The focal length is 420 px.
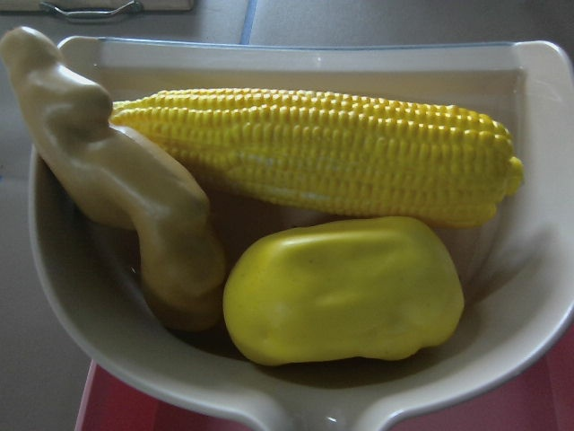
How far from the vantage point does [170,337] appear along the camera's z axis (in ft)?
0.528

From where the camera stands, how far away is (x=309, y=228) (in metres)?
0.147

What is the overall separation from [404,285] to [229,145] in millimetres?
79

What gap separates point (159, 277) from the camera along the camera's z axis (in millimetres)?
147

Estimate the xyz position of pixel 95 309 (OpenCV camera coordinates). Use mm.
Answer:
(-70, 33, 152)

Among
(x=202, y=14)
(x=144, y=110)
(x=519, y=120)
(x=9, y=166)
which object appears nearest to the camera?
(x=144, y=110)

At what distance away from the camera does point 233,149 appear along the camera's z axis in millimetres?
154

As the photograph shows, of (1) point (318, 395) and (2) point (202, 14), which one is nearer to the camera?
(1) point (318, 395)

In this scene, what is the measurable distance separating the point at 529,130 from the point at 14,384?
1.270ft

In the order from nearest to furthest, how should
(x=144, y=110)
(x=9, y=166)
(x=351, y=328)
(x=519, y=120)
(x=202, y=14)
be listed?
(x=351, y=328) < (x=144, y=110) < (x=519, y=120) < (x=9, y=166) < (x=202, y=14)

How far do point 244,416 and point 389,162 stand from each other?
9.6 cm

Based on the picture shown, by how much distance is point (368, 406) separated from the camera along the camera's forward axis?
0.137m

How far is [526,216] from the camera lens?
0.182 meters

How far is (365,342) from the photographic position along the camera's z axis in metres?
0.139

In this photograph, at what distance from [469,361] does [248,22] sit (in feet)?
1.474

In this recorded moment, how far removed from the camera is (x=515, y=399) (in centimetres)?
30.6

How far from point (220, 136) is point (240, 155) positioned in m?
0.011

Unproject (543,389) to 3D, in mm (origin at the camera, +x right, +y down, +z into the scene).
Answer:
(191, 127, 308)

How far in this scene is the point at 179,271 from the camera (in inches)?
5.76

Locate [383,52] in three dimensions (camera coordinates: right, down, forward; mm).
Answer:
(48, -84, 211)

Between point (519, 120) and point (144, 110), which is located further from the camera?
point (519, 120)

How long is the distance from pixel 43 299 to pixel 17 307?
0.022 metres

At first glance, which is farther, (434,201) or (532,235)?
(532,235)
